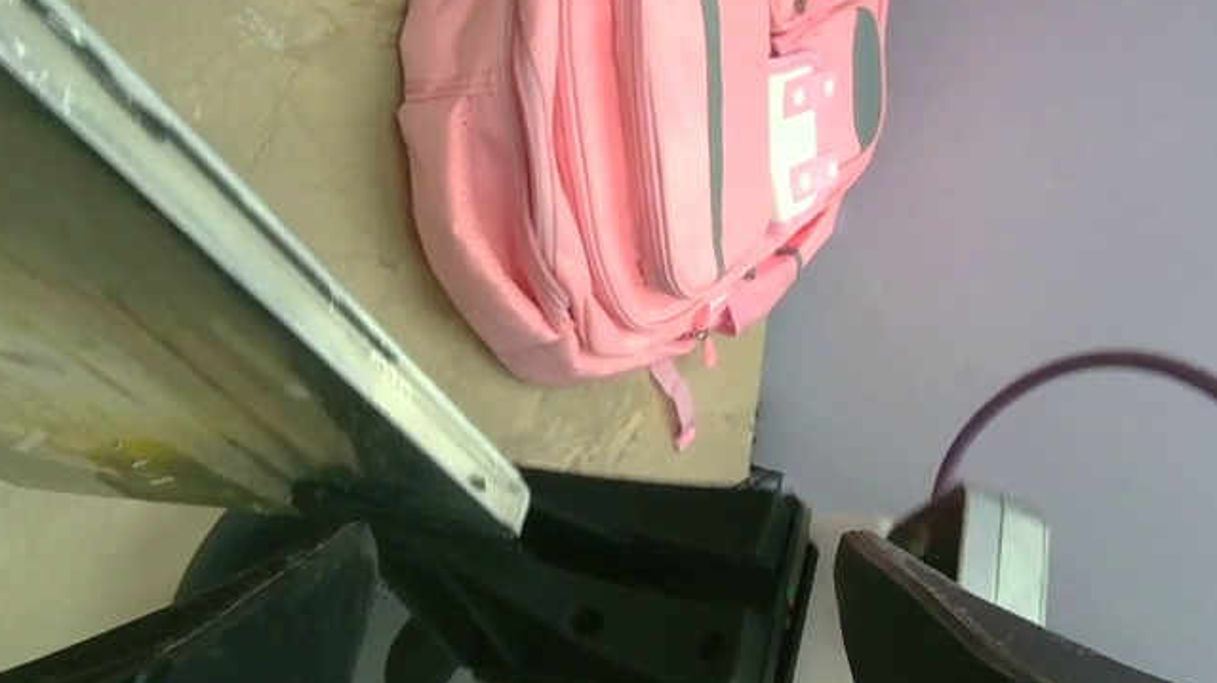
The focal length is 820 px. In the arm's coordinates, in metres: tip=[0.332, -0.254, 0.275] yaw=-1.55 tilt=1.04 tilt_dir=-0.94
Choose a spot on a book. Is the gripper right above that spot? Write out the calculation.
Book: at (92, 326)
Spot straight below the gripper: (392, 465)
Offset right in the image ~ -0.036 m
Offset up in the image ~ 0.032 m
Image right, in the arm's axes = (cos(yaw), sin(yaw)) = (cos(-1.55), sin(-1.55)) = (0.021, -1.000)
Image up, in the arm's axes = (-sin(yaw), cos(yaw)) = (1.000, 0.021)
Move = offset right * image right + offset up * image up = -0.036 * (0.021, -1.000) + 0.032 * (1.000, 0.021) = (0.031, 0.037) m
Target = tip + move = (0.332, -0.254) + (0.031, 0.037) = (0.363, -0.217) m
Distance to move = sqrt(0.031**2 + 0.037**2) = 0.048 m
Lined up (within 0.02 m)? 0.048 >= 0.02, so no
